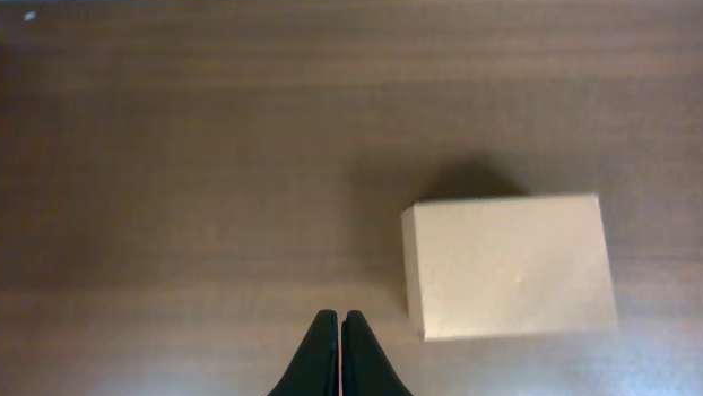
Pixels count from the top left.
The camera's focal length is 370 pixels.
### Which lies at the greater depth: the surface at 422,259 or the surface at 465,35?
The surface at 465,35.

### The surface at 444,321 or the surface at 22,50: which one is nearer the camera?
The surface at 444,321.

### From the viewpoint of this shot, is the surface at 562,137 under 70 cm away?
Yes.

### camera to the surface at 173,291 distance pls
~47.1 cm.

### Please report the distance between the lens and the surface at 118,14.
~53.3 cm.

